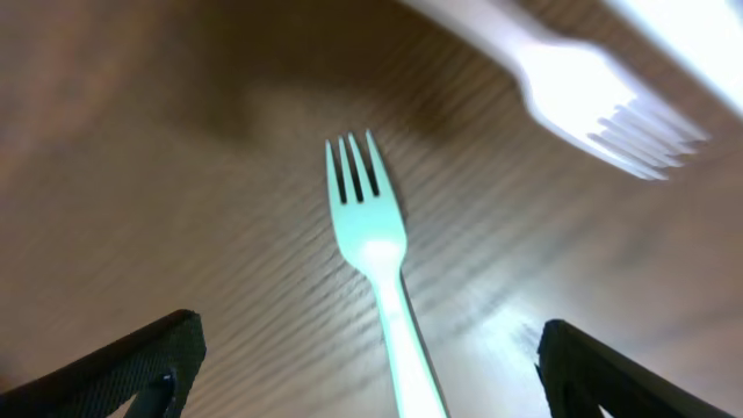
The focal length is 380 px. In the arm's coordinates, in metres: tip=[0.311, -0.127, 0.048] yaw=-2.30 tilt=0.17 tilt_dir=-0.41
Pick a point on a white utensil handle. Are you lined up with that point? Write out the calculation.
White utensil handle: pixel (416, 393)
Spot straight below the gripper: (375, 262)
Offset right in the image ≈ 0.019 m
Offset up in the image ≈ -0.069 m
Image right, in the arm's axes = (cos(yaw), sin(yaw)) = (cos(-2.30), sin(-2.30)) = (-0.666, -0.746)
Image up, in the arm's axes = (-sin(yaw), cos(yaw)) = (0.746, -0.666)
Move = offset right × image right + offset up × image up = 0.019 × (-0.666, -0.746) + (-0.069) × (0.746, -0.666) = (-0.064, 0.032) m
Goal = tip + move = (0.311, -0.127) + (-0.064, 0.032) = (0.247, -0.095) m
Length of the move = √((-0.064)² + 0.032²) = 0.072 m
Lined up (within 0.02 m)? 0.072 ≥ 0.02, so no
